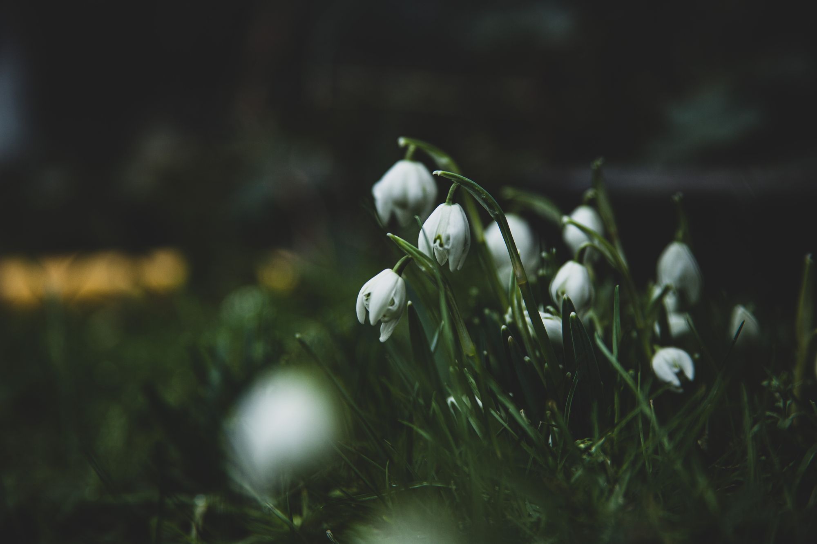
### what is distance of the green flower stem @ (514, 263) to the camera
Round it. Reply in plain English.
From where the picture was taken, the green flower stem @ (514, 263) is about 24 cm away.

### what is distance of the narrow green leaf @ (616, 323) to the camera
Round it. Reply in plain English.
From where the picture was taken, the narrow green leaf @ (616, 323) is about 25 cm away.

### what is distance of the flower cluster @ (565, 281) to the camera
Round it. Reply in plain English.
From where the picture was taken, the flower cluster @ (565, 281) is about 25 cm away.

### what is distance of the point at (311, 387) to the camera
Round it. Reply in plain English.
From where the picture was taken, the point at (311, 387) is about 31 cm away.

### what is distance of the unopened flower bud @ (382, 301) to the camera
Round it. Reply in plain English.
From where the picture was taken, the unopened flower bud @ (382, 301) is about 23 cm away.

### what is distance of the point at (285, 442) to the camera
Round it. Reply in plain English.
From where the picture was taken, the point at (285, 442) is about 30 cm away.

